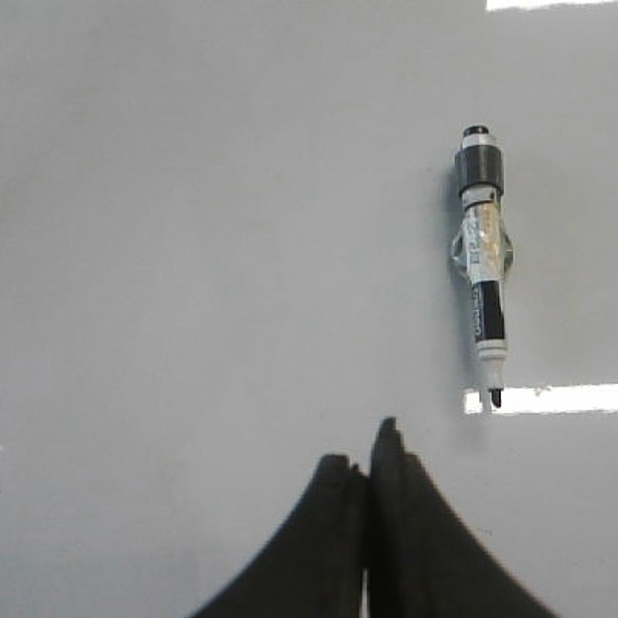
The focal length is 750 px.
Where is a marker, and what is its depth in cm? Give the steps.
Location: (484, 256)
Endpoints: (481, 125), (481, 387)
Apparent size = 387 - 125 = 262 px
True size: about 12.8 cm
Depth = focal length * true size / apparent size = 750 * 12.8 / 262 = 36.6 cm
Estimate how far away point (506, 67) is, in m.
0.398
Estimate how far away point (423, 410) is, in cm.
36.6
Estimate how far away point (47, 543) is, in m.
0.365
